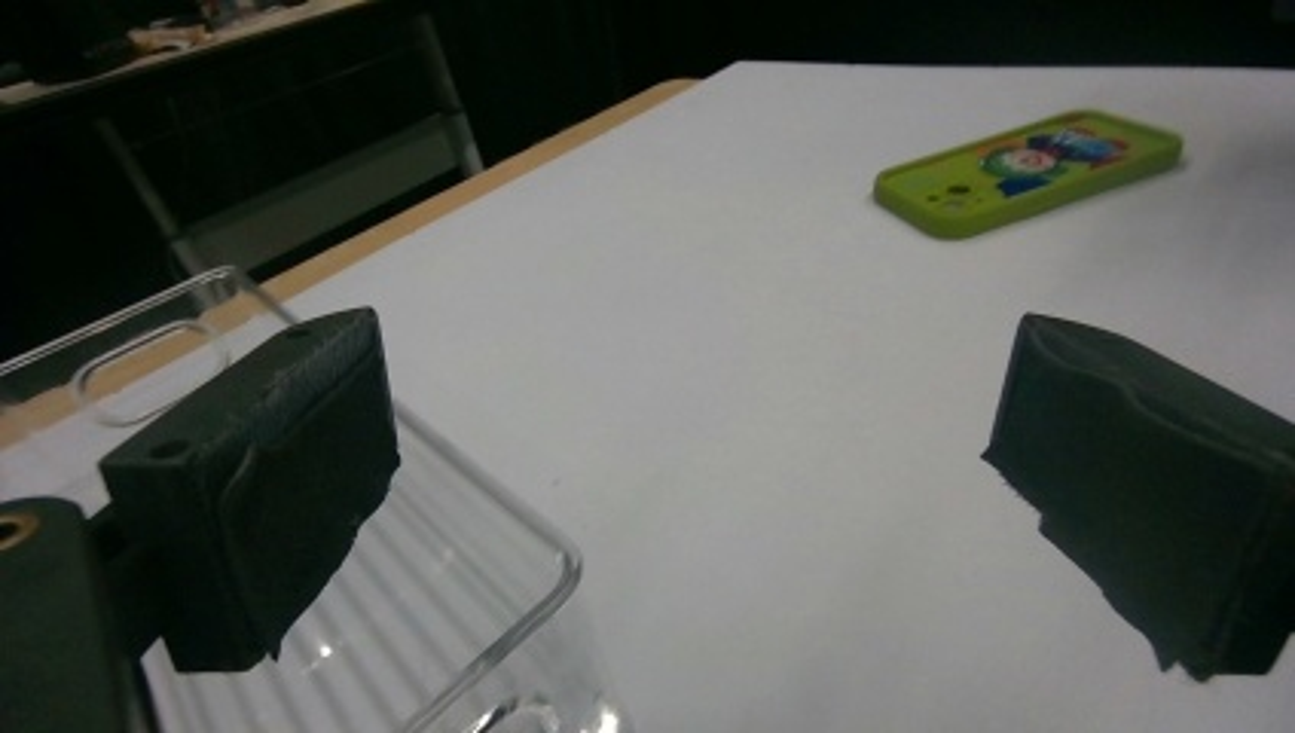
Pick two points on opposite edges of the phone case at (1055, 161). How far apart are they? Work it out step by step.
Physical size ≈ 16.3 cm
Endpoints: (896, 212), (1161, 129)
Size in the image = √((1161 − 896)² + (212 − 129)²) = 278 px
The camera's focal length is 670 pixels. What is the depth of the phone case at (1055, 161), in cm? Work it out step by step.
Depth = focal length × physical size / size in the image = 670 × 16.3 / 278 = 39.3 cm
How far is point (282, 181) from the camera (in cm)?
179.8
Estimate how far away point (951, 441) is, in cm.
23.9
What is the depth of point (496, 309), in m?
0.370
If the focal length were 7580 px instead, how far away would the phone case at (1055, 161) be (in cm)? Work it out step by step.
Depth = focal length × physical size / size in the image = 7580 × 16.3 / 278 = 444.4 cm
